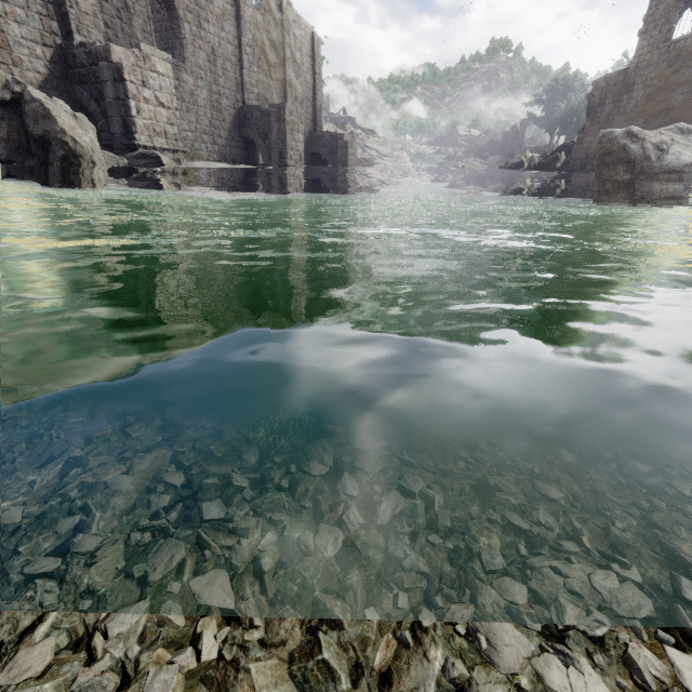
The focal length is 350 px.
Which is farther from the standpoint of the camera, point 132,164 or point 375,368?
point 132,164

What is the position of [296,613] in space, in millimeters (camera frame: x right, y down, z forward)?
(-206, 1119, 1446)

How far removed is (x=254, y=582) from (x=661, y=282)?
9.24 metres

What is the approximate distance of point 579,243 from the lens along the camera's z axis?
35.7 ft

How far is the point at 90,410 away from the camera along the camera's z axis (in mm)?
2420

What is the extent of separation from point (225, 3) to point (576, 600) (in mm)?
26448

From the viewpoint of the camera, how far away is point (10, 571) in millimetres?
1472

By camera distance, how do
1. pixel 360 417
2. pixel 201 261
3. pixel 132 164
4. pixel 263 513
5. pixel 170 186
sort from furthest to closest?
pixel 132 164, pixel 170 186, pixel 201 261, pixel 360 417, pixel 263 513

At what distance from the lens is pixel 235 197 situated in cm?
944

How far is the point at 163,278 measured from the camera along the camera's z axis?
4914mm

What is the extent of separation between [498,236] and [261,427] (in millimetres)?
12123

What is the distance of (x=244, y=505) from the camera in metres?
1.86

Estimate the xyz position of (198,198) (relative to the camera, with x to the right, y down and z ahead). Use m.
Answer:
(-3.78, -3.78, 8.87)

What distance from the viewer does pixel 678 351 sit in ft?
13.4

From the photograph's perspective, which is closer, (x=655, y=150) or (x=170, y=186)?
(x=170, y=186)

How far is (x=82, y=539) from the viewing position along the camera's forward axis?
162cm

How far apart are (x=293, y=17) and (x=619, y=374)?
31314 millimetres

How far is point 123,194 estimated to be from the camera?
25.5ft

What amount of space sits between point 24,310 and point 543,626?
485 cm

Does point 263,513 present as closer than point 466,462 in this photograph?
Yes

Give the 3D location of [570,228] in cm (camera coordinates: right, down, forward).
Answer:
(783, -410, 1208)

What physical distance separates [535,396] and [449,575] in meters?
1.99

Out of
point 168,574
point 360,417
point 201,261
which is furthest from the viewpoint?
point 201,261
